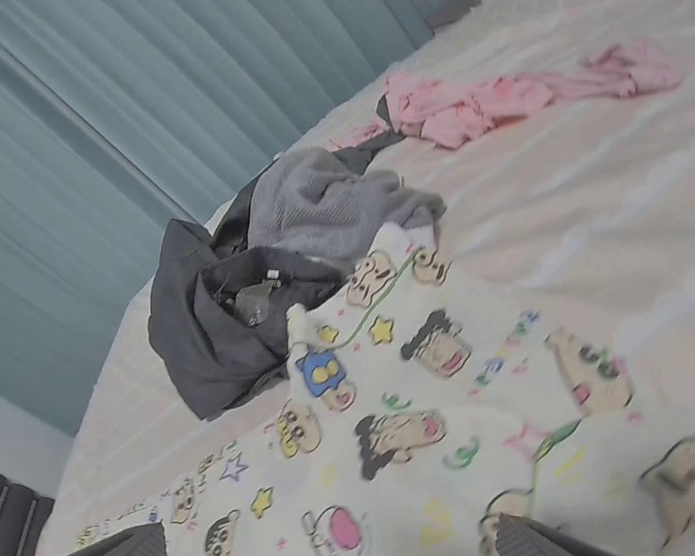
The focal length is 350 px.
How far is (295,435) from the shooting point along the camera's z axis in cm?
24.2

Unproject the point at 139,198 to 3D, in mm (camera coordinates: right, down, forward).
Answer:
(-862, -368, 1348)

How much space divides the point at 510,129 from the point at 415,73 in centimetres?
55.1

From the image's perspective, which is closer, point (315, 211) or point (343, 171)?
point (315, 211)

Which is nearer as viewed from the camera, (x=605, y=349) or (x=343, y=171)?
(x=605, y=349)

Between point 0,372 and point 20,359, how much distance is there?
0.197 m

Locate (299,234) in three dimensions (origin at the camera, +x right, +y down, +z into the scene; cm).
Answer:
(-4.8, -4.5, 36.1)

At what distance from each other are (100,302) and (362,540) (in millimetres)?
1806

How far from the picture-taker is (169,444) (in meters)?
0.356

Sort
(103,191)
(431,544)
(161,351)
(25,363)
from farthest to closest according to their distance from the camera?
(25,363) > (103,191) > (161,351) > (431,544)

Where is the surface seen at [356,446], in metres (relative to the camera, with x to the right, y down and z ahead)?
(0.007, 0.109, 0.211)

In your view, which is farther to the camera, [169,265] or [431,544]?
[169,265]

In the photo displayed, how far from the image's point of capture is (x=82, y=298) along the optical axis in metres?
1.451

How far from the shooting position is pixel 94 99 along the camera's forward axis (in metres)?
1.122

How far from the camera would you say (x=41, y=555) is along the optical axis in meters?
0.372

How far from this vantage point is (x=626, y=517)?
0.302ft

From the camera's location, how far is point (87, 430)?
1.992 ft

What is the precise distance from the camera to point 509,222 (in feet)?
0.896

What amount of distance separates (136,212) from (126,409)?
111.4 cm

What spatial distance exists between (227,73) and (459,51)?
91.0 centimetres

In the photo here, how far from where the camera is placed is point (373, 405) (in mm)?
228

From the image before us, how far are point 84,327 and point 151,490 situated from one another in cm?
164.3

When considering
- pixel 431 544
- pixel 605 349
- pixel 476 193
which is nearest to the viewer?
pixel 431 544
